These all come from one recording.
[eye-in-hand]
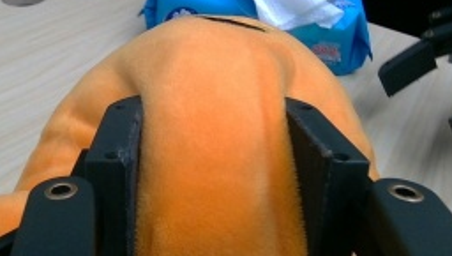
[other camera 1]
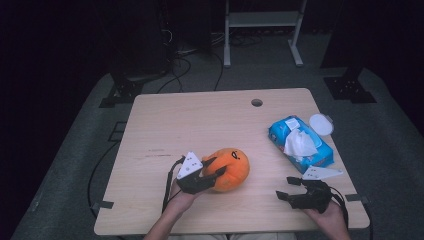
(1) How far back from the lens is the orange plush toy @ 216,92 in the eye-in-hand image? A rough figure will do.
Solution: About 9 centimeters.
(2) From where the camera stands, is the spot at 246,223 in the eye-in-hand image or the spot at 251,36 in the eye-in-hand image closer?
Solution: The spot at 246,223 in the eye-in-hand image.
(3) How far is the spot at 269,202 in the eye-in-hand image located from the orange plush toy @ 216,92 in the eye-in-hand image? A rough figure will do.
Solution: About 3 centimeters.
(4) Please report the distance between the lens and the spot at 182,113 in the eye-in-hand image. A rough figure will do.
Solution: About 9 centimeters.
